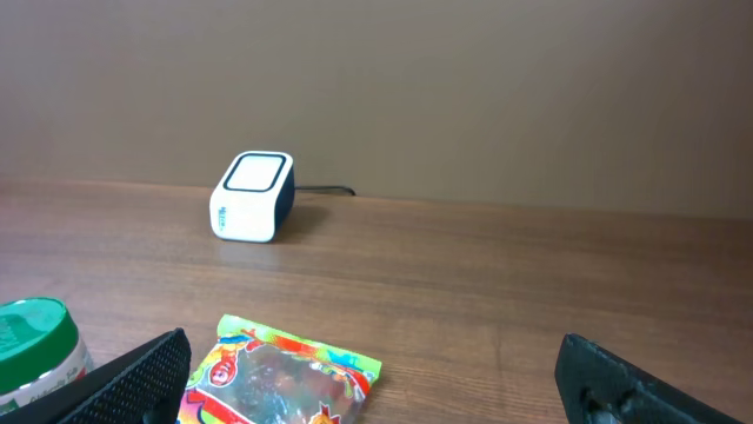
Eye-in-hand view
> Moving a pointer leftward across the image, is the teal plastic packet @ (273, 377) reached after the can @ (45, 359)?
no
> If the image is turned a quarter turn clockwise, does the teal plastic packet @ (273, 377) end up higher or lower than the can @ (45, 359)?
lower
